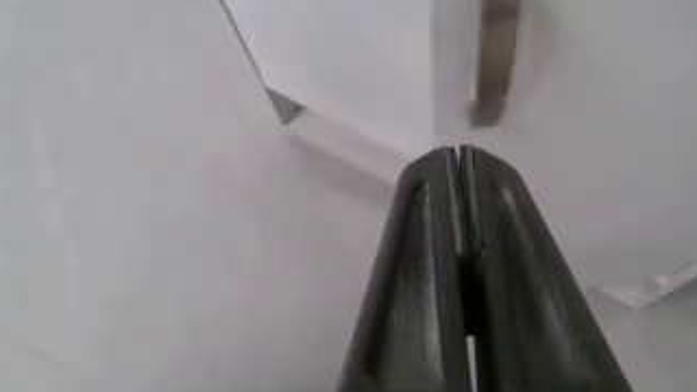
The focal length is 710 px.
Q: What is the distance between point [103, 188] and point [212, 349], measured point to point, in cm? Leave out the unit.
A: 30.0
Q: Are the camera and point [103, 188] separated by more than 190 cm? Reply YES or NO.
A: NO.
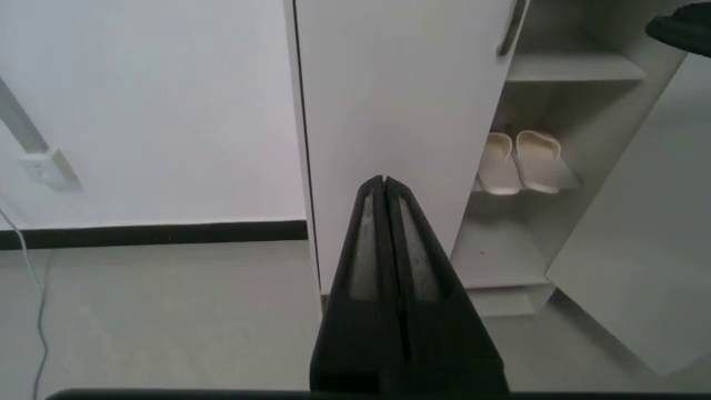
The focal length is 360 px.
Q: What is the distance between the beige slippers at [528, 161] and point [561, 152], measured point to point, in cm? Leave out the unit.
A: 9.9
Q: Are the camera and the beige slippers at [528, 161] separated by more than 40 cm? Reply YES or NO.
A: YES.
